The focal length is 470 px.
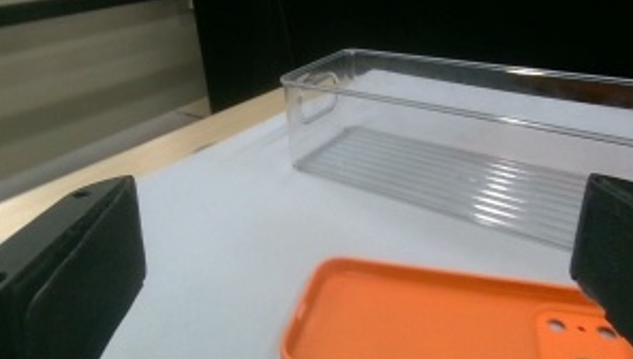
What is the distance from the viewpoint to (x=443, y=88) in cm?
36.5

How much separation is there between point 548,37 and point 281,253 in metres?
0.779

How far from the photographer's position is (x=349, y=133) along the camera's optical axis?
322 millimetres

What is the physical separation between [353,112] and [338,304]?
5.20 inches

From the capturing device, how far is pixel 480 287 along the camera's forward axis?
23.6cm

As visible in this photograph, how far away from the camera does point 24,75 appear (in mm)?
1274

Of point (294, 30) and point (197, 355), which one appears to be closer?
point (197, 355)

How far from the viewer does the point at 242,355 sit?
0.700ft

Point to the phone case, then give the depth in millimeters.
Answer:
[471,342], 213 millimeters

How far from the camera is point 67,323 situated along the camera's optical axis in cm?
6.6

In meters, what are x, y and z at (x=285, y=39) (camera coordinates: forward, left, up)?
(1.405, 0.095, 0.428)

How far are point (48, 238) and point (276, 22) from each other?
1410 mm

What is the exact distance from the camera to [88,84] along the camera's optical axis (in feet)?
4.707

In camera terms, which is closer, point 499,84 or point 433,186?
point 433,186

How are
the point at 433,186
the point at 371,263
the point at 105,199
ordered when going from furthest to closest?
the point at 433,186 → the point at 371,263 → the point at 105,199

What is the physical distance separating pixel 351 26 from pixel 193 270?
104.3cm

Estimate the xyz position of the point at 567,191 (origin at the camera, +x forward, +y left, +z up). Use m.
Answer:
(0.255, -0.137, -0.006)

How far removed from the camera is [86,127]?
1.465 metres
